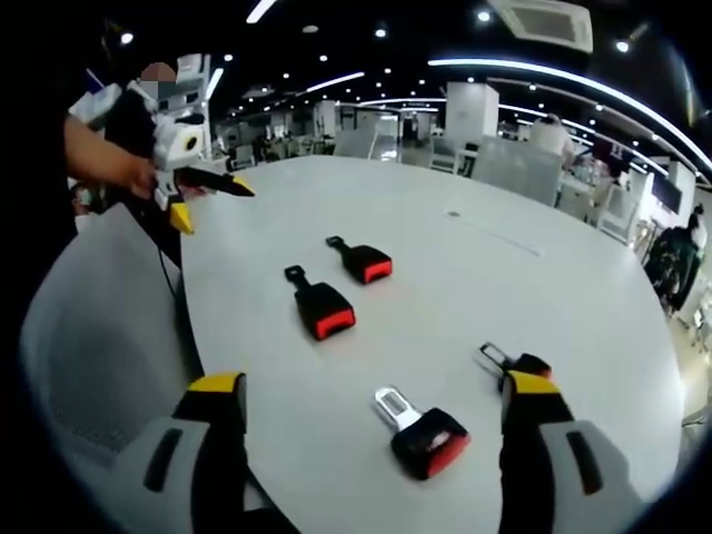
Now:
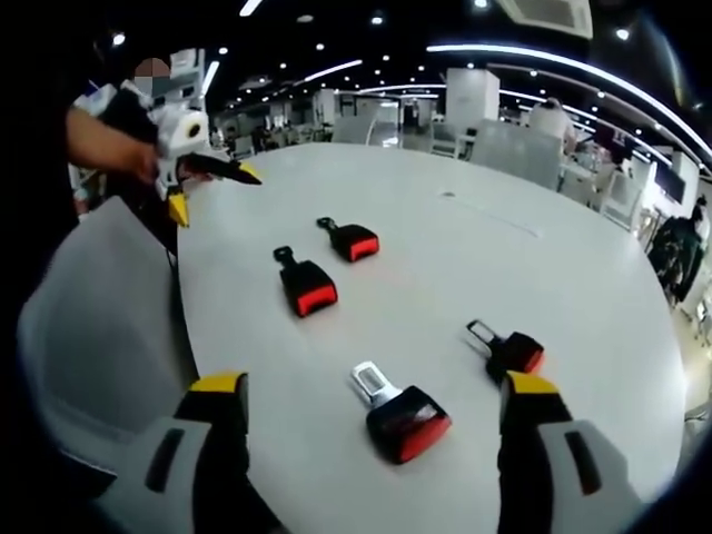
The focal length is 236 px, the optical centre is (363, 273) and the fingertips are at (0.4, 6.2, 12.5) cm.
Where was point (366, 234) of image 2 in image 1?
[379, 256]
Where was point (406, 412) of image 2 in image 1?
[431, 433]
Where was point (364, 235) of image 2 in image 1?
[377, 257]
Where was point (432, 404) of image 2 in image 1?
[454, 424]
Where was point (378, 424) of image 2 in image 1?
[405, 445]
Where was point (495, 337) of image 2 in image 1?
[506, 359]
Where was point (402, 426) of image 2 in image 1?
[428, 446]
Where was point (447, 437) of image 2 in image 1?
[467, 453]
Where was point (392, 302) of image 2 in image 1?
[407, 324]
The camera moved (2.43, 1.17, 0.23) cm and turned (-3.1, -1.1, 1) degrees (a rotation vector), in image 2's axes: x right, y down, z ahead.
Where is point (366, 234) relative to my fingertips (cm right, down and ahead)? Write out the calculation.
Match in image 1: (379, 256)
Lens distortion: small
With the camera's turn undone = (379, 256) rotated by (3.1, 1.1, -1) degrees = (383, 243)
Parallax in x = 383 − 366 = 17 px
Pixels from centre = 383 − 363 = 20 px
Depth = (focal length × move right − pixels from centre × move ahead) ÷ parallax = (236 × 2.43 − 20 × 0.23) ÷ 17 = (573.48 − 4.6) ÷ 17 = 568.88 ÷ 17 = 33.5 cm
Right of the camera = (x − centre x) × depth ÷ focal length = (366 − 363) × 33.5 ÷ 236 = 0.4 cm
Down from the camera = (y − centre y) × depth ÷ focal length = (234 − 273) × 33.5 ÷ 236 = -5.5 cm
From the fingertips = (right, down, depth) − fingertips = (0.4, -5.5, 33.5) − (0.4, 6.2, 12.5) = (0.0, -11.7, 21.0) cm
Is that point where the fingertips would close? no
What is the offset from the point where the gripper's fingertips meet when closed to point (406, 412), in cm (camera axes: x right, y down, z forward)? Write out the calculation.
Match in image 1: (431, 433)
Lens distortion: too large to triangulate
Estimated depth ≈ 13.6 cm
Right of the camera ≈ 2.8 cm
Down from the camera ≈ 9.3 cm
From the fingertips = (right, down, depth) − fingertips = (2.8, 9.3, 13.6) − (0.4, 6.2, 12.5) = (2.4, 3.1, 1.1) cm
Is that point where the fingertips would close? no
